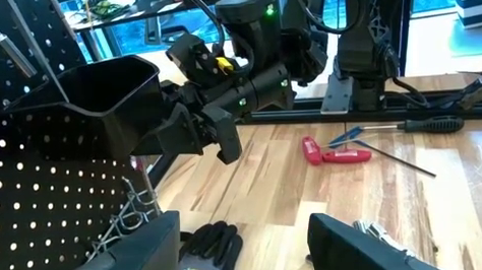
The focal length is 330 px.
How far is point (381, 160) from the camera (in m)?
0.529
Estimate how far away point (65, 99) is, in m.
0.285
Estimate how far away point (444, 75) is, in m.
0.655
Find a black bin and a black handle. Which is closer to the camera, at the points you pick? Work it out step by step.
Black bin: at (88, 128), depth ≈ 24.8 cm
Black handle: at (441, 124), depth ≈ 53.1 cm
Depths: 24.8 < 53.1
Closer: black bin
